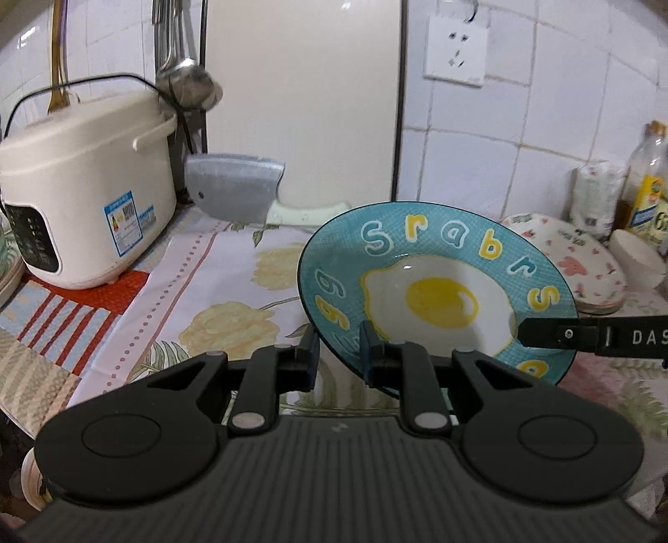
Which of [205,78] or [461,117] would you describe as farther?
[461,117]

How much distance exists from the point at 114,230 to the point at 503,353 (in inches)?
15.33

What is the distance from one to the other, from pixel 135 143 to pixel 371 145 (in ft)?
0.970

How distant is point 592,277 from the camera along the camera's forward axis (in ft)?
1.037

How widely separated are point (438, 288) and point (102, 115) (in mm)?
363

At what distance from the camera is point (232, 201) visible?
0.425 meters

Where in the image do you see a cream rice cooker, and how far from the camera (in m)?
[87,188], 0.240 m

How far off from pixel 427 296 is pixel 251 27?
393mm

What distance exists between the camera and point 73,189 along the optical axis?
22.6cm

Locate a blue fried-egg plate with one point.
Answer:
(434, 293)

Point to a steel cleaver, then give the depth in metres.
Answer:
[234, 190], 0.419 metres

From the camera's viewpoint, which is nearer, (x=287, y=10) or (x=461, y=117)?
(x=287, y=10)

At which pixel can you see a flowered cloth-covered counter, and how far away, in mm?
[217, 293], 313 mm

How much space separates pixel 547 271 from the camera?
0.205 m

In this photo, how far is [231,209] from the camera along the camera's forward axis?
0.428 m

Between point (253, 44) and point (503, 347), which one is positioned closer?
point (503, 347)

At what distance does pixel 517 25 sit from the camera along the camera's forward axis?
0.290m

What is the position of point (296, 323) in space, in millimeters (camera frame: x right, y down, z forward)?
(-38, 61, 287)

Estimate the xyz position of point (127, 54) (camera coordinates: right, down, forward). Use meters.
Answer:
(-0.353, -0.346, 0.349)

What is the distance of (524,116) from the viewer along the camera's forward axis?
37.1 cm

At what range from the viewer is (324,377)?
0.239 m
